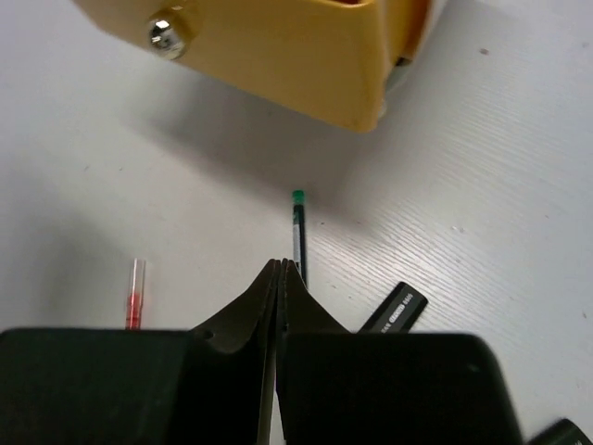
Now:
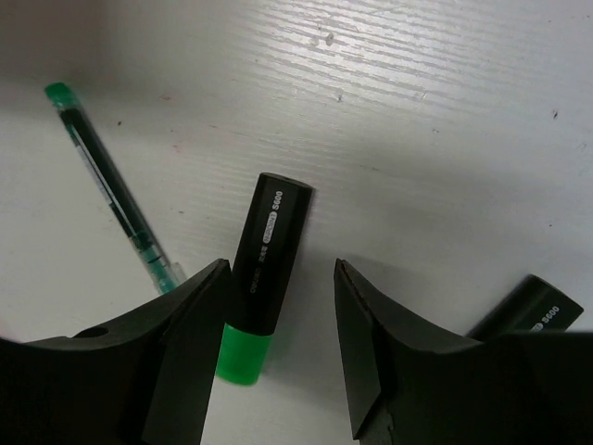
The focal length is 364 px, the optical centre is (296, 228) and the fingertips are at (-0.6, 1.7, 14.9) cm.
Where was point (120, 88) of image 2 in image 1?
[333, 207]
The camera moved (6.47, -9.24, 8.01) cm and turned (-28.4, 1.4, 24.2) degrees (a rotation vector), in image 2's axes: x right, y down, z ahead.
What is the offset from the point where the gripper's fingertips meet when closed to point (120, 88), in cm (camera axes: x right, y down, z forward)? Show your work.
Match in image 1: (333, 207)
Lens distortion: small
Corrected for the turn = (333, 207) rotated by (28.4, -1.4, -24.2) degrees = (273, -5)
Shift in x = 273 - 120 = 153 px
Pixels from centre = 273 - 296 = -23 px
Depth = (focal length * move right - pixels from centre * move ahead) / shift = (364 * 6.47 - (-23) * 8.01) / 153 = (2355.08 - (-184.23)) / 153 = 2539.31 / 153 = 16.6 cm
Right of the camera = (x - centre x) * depth / focal length = (120 - 296) * 16.6 / 364 = -8.0 cm
Down from the camera = (y - centre y) * depth / focal length = (88 - 228) * 16.6 / 364 = -6.4 cm
Offset = (right, down, depth) - fingertips = (-8.0, -6.4, 16.6) - (-0.6, 1.7, 14.9) = (-7.4, -8.1, 1.7) cm
Between the fingers? no
